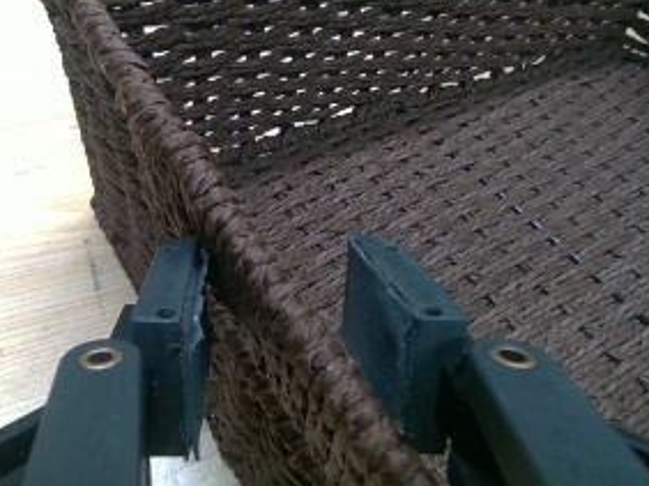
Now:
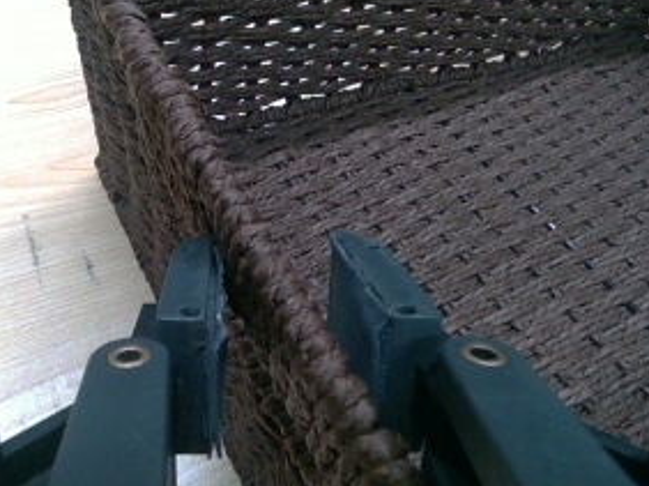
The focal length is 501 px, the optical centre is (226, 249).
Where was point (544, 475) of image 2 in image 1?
on the gripper
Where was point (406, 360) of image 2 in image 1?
on the gripper
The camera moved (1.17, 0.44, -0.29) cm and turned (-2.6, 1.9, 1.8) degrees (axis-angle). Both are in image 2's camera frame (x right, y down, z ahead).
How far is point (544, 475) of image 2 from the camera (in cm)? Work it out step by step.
Same point in image 1: it moves with the camera, so can't triangulate
Depth: about 5.0 cm
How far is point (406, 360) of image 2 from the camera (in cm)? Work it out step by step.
Same point in image 1: it moves with the camera, so can't triangulate
Depth: about 7.7 cm
